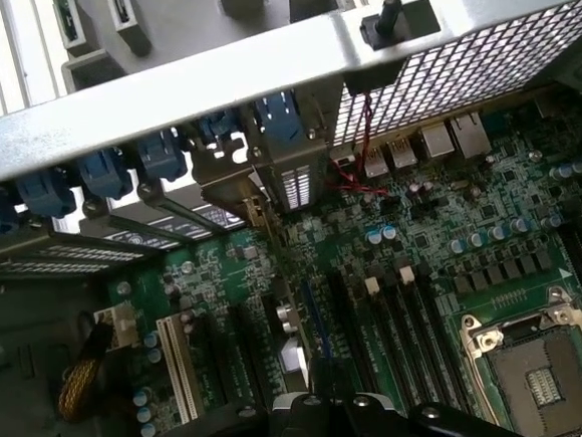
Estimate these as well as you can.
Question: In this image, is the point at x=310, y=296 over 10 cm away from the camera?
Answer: Yes.

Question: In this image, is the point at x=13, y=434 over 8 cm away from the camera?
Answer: Yes.

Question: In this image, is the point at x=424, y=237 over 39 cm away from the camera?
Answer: No.

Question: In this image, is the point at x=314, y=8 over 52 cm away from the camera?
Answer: No.

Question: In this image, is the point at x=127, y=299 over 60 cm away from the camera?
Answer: No.

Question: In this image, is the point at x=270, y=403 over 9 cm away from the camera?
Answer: Yes.

